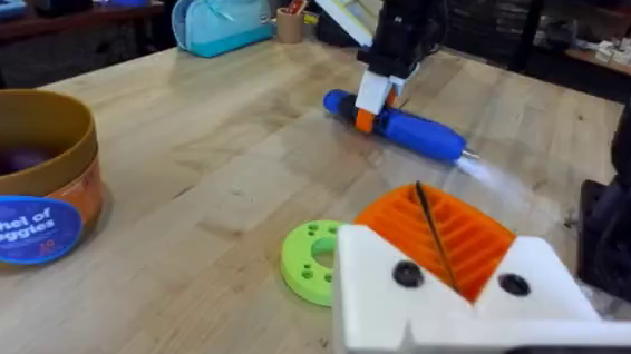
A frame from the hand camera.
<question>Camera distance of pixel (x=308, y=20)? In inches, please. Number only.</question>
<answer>39.4</answer>
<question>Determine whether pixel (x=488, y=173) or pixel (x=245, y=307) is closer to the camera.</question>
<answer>pixel (x=245, y=307)</answer>
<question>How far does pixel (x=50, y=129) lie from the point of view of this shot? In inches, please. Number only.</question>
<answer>15.0</answer>
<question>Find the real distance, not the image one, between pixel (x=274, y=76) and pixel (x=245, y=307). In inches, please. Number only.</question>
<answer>19.3</answer>
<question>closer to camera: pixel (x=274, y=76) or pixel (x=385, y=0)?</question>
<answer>pixel (x=385, y=0)</answer>
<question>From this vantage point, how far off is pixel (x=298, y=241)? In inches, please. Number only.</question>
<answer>14.6</answer>
